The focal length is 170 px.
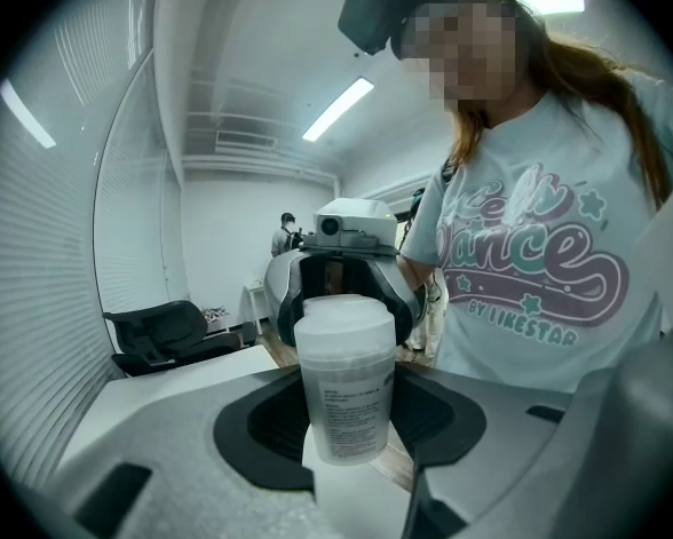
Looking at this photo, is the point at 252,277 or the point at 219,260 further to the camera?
the point at 252,277

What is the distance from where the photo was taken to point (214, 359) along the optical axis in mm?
492

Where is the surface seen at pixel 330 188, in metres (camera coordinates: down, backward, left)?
(-1.967, -3.977, 0.163)

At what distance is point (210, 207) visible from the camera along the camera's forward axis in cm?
246.9

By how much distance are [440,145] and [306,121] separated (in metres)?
2.207

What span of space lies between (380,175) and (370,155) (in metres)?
0.567

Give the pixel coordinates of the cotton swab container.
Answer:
(345, 395)

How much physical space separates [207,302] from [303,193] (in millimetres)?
2793

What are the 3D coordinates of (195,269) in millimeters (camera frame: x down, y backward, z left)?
(-18, -2321, 2225)

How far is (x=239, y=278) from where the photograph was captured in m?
2.782

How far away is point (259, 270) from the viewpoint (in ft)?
9.833

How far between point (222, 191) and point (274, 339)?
2613mm

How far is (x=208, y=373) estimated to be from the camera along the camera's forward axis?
411 mm

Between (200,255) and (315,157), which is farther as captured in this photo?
(315,157)

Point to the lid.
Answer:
(345, 326)

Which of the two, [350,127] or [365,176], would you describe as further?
[365,176]

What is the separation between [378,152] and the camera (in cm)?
297.0

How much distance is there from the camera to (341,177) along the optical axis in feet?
12.479

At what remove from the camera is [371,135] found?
2.850 m
